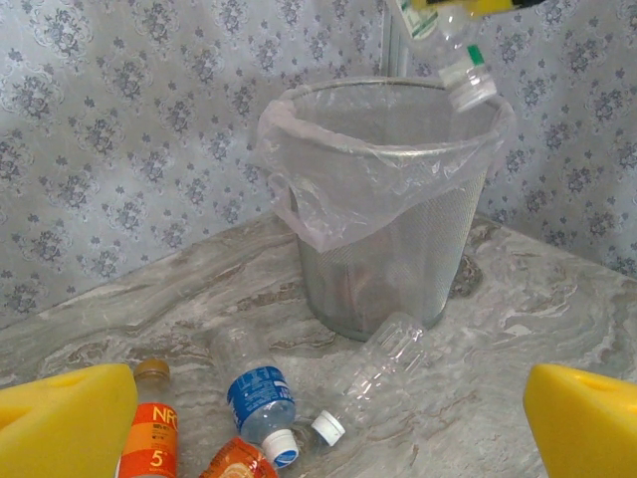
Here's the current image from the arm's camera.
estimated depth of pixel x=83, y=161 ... 53.7cm
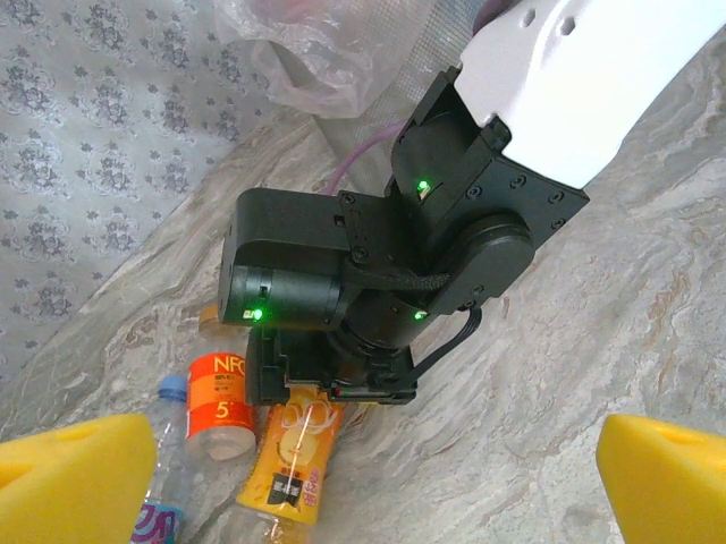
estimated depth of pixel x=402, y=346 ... 26.5cm
